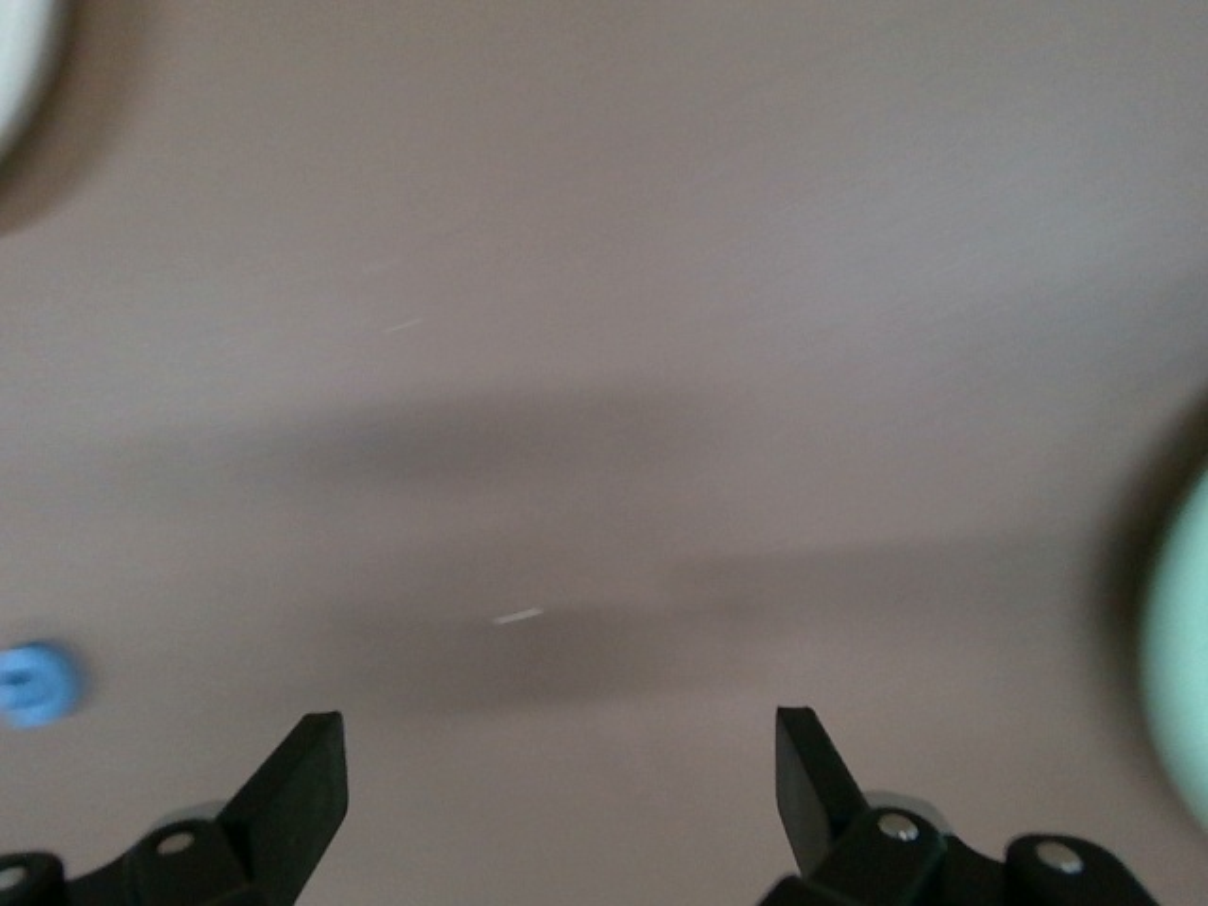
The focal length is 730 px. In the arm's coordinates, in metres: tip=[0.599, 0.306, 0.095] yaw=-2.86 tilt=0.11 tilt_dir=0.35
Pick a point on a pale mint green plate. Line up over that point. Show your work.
Pale mint green plate: pixel (1176, 608)
Spot straight below the gripper: (606, 588)
Gap right in the picture: about 0.181 m
Gap up in the picture: about 0.002 m
Picture right, in the arm's axes = (cos(yaw), sin(yaw)) = (cos(-2.86), sin(-2.86)) = (-0.961, -0.278)
Picture up, in the arm's axes = (-sin(yaw), cos(yaw)) = (0.278, -0.961)
Move = gap right * picture right + gap up * picture up = 0.181 * (-0.961, -0.278) + 0.002 * (0.278, -0.961) = (-0.173, -0.052) m
New position = tip + move = (0.599, 0.306) + (-0.173, -0.052) = (0.426, 0.254) m
Distance to move = sqrt((-0.173)^2 + (-0.052)^2) = 0.181 m
Lined up before moving (within 0.02 m)? 0.181 >= 0.02, so no
